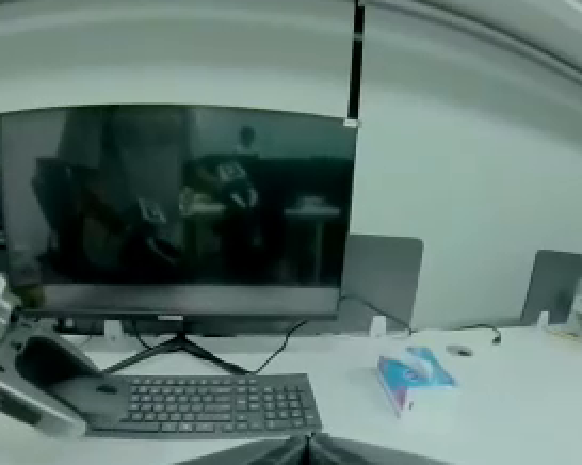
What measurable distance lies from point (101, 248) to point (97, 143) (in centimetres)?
17.0

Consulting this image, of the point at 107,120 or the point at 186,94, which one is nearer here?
the point at 107,120

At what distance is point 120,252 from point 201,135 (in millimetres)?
234

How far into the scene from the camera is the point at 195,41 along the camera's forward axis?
0.875 meters

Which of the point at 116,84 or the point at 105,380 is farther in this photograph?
the point at 116,84

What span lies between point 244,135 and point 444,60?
859mm

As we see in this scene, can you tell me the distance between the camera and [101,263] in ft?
1.664

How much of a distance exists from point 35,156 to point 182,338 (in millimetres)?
434

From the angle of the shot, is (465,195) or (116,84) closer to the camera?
(116,84)

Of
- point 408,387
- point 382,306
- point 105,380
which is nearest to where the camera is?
point 105,380

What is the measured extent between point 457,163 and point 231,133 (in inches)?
32.70

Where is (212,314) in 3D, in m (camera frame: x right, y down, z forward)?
(-0.141, 0.143, 0.552)

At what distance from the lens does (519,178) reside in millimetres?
1059

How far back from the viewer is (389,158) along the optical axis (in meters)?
0.986

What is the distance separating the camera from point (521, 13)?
0.849m

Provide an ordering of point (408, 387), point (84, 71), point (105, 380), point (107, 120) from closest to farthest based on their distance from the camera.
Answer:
point (105, 380), point (408, 387), point (107, 120), point (84, 71)

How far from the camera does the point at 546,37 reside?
922 mm

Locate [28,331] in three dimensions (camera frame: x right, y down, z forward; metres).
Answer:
(-0.269, 0.092, 0.271)

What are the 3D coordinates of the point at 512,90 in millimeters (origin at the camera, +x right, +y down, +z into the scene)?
(811, -556, 1020)

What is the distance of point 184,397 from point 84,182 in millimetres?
379

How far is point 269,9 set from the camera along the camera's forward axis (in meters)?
0.891

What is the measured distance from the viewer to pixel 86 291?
0.509m

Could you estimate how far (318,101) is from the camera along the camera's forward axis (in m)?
0.945
